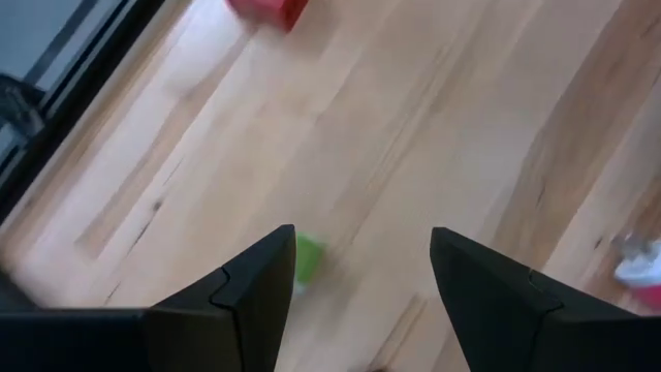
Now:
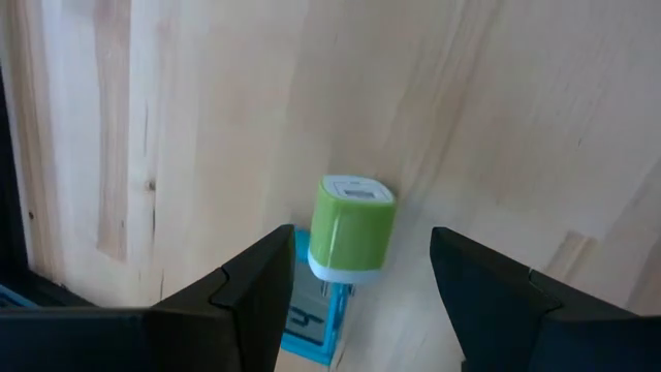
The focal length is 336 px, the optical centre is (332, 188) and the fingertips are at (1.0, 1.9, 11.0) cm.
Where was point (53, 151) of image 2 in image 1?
[89, 164]
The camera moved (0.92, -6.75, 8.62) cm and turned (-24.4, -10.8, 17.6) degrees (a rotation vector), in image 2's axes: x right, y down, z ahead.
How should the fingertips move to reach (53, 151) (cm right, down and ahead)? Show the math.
In image 1: (89, 164)
Lens distortion: small
With the camera's turn undone = (89, 164) rotated by (24.4, 10.8, -17.6) degrees = (143, 88)
Parallax in x = 143 - 53 = 90 px
Pixels from centre = 143 - 332 = -189 px
Depth = (focal length * move right - pixels from centre * move ahead) / parallax = (336 * 0.92 - (-189) * 8.62) / 90 = (309.12 - (-1629.18)) / 90 = 1938.3 / 90 = 21.5 cm
Right of the camera ≈ -18.1 cm
Down from the camera ≈ -2.4 cm
Offset = (right, down, depth) - fingertips = (-18.1, -2.4, 21.5) - (1.0, 1.9, 11.0) = (-19.1, -4.3, 10.5) cm
Between the fingers? no
